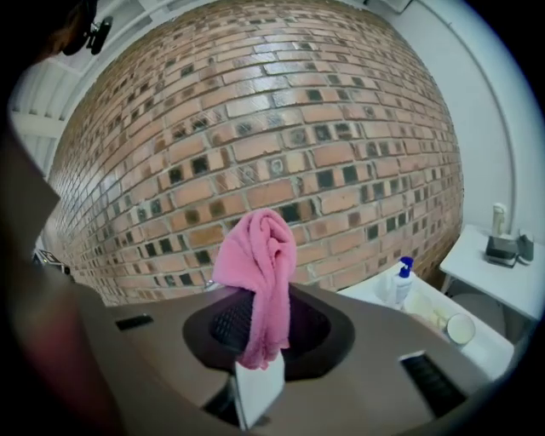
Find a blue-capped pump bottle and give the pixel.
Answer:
(401, 282)

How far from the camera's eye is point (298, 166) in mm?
297

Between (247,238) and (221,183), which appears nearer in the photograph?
(247,238)

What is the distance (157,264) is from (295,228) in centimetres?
46.4

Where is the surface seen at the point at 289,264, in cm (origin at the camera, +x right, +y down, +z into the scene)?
(1.5, 4.0, 10.3)

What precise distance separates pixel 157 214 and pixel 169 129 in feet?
0.82

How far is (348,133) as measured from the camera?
0.28 meters

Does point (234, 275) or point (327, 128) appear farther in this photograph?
point (327, 128)

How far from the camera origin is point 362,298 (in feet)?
1.07

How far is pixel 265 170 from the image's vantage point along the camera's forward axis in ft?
0.97

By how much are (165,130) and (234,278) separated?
44.2cm

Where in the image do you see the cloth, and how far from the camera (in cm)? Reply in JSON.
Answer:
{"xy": [259, 273], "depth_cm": 9.4}

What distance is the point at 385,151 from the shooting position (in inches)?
11.52

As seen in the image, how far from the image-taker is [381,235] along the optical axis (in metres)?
0.34

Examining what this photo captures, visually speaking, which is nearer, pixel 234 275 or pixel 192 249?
pixel 234 275

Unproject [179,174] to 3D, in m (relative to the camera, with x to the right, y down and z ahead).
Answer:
(-0.246, -0.110, 0.288)

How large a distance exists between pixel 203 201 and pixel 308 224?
274 mm

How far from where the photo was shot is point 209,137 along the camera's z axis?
0.905 ft

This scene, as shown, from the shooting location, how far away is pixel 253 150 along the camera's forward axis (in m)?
0.29
